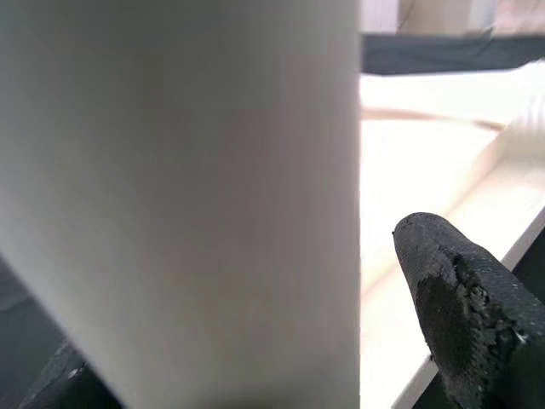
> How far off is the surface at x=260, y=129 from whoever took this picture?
4.6 cm.
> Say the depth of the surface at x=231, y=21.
4.0 cm.
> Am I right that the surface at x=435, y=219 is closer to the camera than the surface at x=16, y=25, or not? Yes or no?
No.
